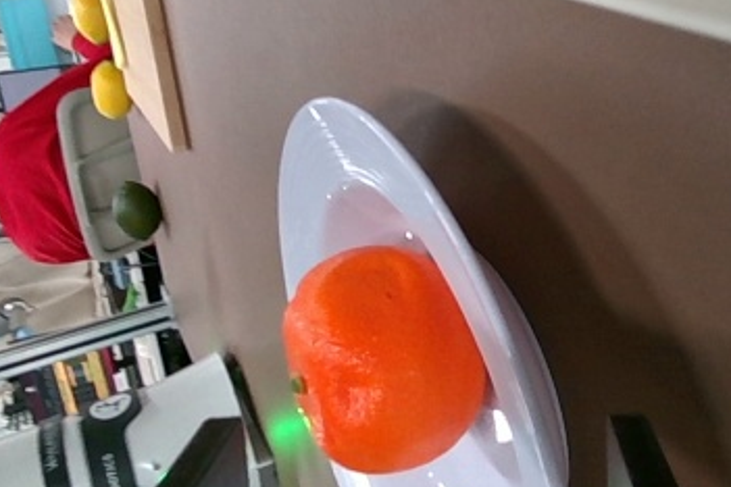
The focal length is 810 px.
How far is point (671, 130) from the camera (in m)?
0.171
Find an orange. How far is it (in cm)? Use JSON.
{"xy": [380, 344], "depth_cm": 23.7}
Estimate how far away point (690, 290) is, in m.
0.176
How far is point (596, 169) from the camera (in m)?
0.197
